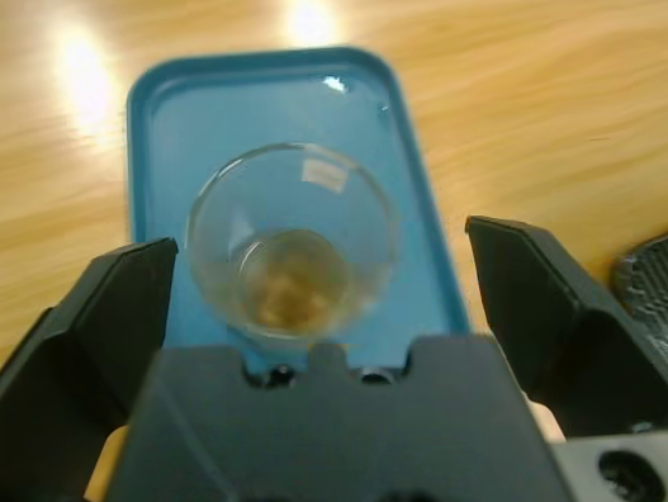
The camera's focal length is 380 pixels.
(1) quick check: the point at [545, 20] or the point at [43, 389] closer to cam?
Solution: the point at [43, 389]
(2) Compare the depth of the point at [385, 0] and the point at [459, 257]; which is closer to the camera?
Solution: the point at [459, 257]
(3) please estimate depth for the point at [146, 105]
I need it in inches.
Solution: 9.1 inches
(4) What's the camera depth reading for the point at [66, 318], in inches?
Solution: 2.8 inches
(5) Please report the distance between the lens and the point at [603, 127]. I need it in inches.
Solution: 10.8 inches
